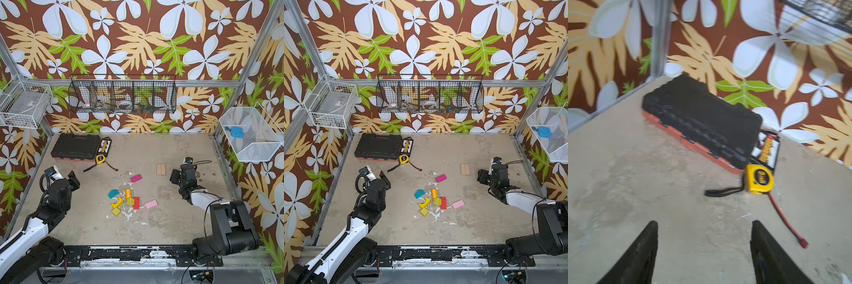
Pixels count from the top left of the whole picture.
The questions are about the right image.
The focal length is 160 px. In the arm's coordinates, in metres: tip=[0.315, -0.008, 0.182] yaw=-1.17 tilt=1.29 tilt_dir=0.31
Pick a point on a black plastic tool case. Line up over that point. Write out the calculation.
Black plastic tool case: pixel (700, 117)
Where the gripper would land: (663, 279)
Gap right in the image ≈ 0.027 m
Gap up in the image ≈ 0.254 m
Image right, in the arm's axes = (cos(yaw), sin(yaw)) = (cos(-1.17), sin(-1.17)) = (0.390, -0.921)
Image up, in the arm's axes = (-sin(yaw), cos(yaw)) = (0.921, 0.390)
Move = gap right * image right + gap up * image up = 0.027 * (0.390, -0.921) + 0.254 * (0.921, 0.390) = (0.244, 0.074) m
New position = tip + move = (0.315, -0.008) + (0.244, 0.074) = (0.559, 0.066) m
Distance to move = sqrt(0.244^2 + 0.074^2) = 0.255 m
Lined up before the move (within 0.02 m)? 0.255 >= 0.02, so no
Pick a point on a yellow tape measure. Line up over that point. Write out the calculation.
Yellow tape measure: pixel (758, 178)
Where the gripper would land: (663, 279)
Gap right in the image ≈ 0.165 m
Gap up in the image ≈ 0.155 m
Image right, in the arm's axes = (cos(yaw), sin(yaw)) = (cos(-1.17), sin(-1.17)) = (0.390, -0.921)
Image up, in the arm's axes = (-sin(yaw), cos(yaw)) = (0.921, 0.390)
Move = gap right * image right + gap up * image up = 0.165 * (0.390, -0.921) + 0.155 * (0.921, 0.390) = (0.207, -0.092) m
New position = tip + move = (0.315, -0.008) + (0.207, -0.092) = (0.522, -0.100) m
Distance to move = sqrt(0.207^2 + (-0.092)^2) = 0.227 m
Lined up before the move (within 0.02 m)? 0.227 >= 0.02, so no
